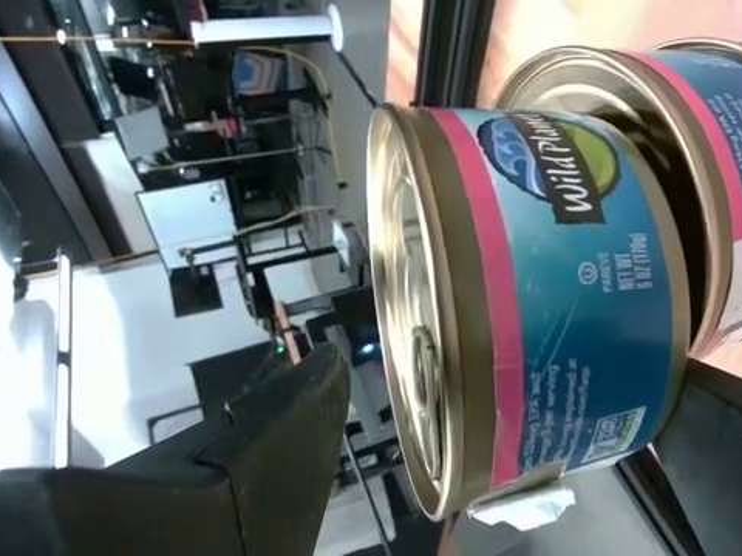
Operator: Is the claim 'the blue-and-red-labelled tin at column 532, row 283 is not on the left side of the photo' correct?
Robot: yes
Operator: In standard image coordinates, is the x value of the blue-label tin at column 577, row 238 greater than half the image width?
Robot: yes
